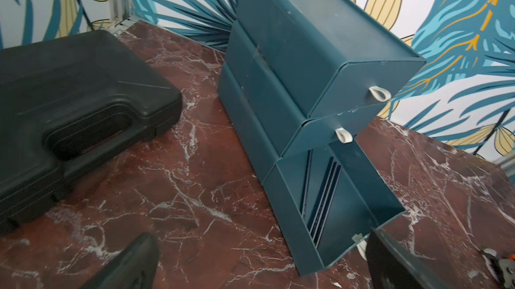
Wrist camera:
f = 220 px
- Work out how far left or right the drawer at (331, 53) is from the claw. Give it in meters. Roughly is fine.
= right 0.07
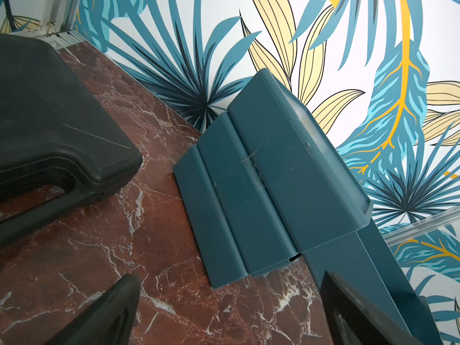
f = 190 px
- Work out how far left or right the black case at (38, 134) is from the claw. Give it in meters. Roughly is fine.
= left 0.17
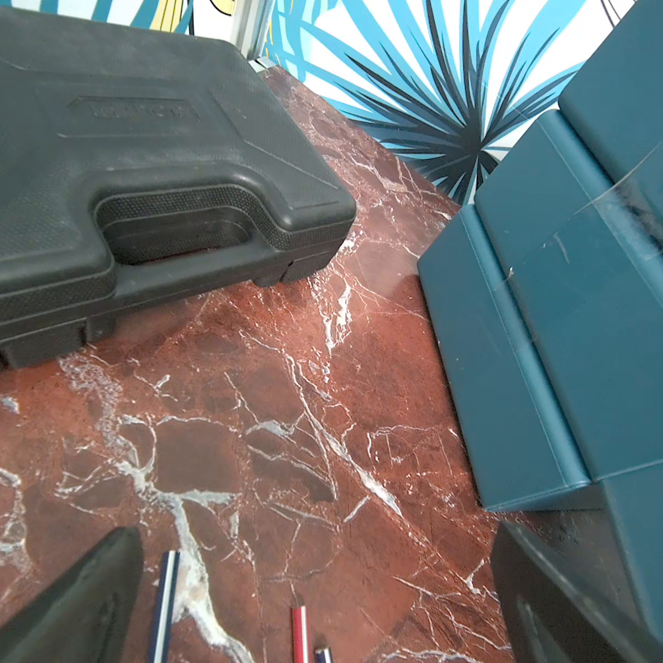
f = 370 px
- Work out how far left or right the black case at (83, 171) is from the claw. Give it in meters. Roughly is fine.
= left 0.11
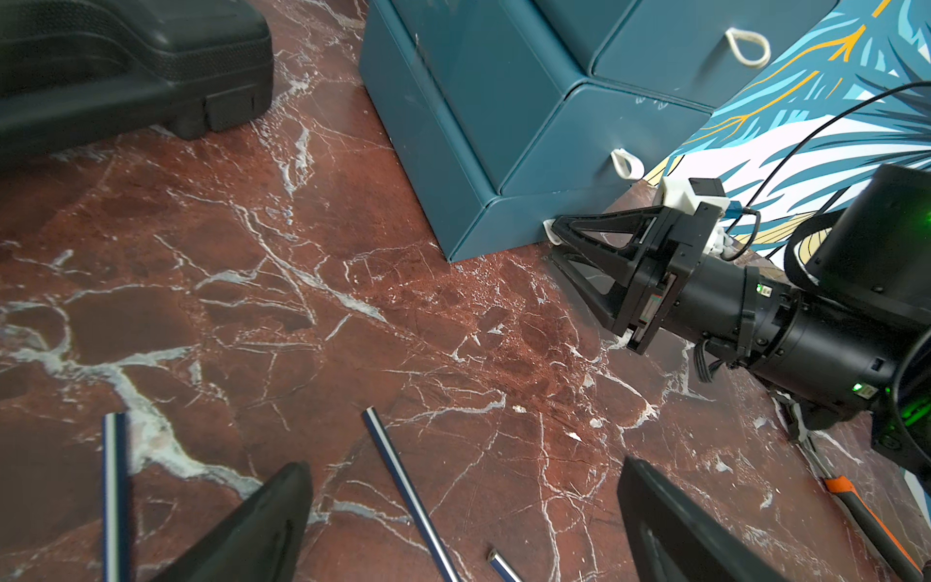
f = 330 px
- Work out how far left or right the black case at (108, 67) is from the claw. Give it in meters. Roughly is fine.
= left 0.19
